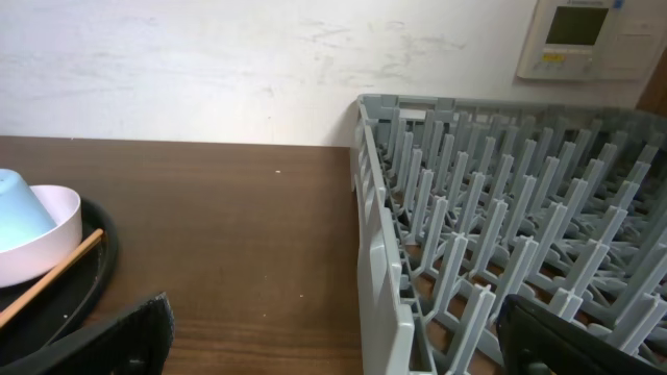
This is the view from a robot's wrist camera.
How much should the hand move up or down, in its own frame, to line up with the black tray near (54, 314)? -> Down by 14.6 centimetres
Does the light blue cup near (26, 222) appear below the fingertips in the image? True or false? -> False
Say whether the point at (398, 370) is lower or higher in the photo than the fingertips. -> Lower
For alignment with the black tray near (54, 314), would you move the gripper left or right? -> left
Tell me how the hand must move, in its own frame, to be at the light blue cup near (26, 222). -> Left by 27.7 centimetres; down by 8.5 centimetres; forward by 18.9 centimetres
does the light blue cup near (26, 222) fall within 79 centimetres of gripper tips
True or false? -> True
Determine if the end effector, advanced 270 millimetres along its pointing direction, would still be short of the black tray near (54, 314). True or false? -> False
